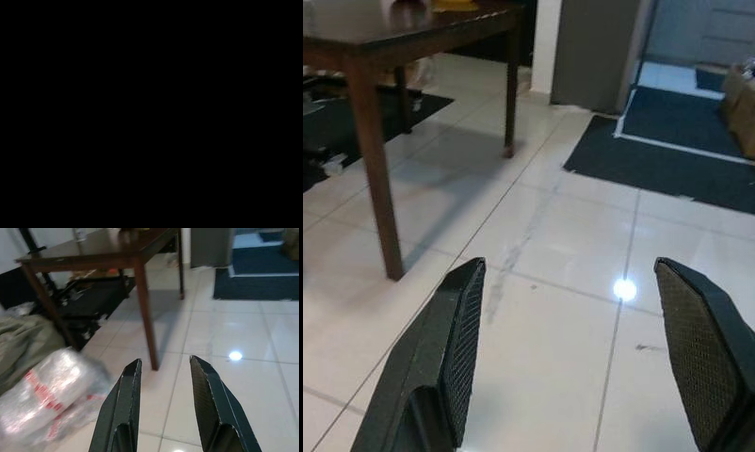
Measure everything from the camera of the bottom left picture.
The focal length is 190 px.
Say which is nearer to the lens: point <230, 404> or point <37, 390>. Tell me briefly. Answer: Point <230, 404>.
Which is closer to the camera if you compare point <16, 330> and point <9, 425>? Tell me briefly. Answer: point <9, 425>
camera to point <45, 425> distance pls
Tell me briefly. Answer: It's roughly 0.80 metres from the lens.
Compute the depth of point <75, 434> in camera coordinates. Tell me briefly. Answer: Estimated at 0.90 metres.
How far from the camera would you say point <35, 356> is? Tell me briefly. Answer: Its depth is about 0.93 metres.
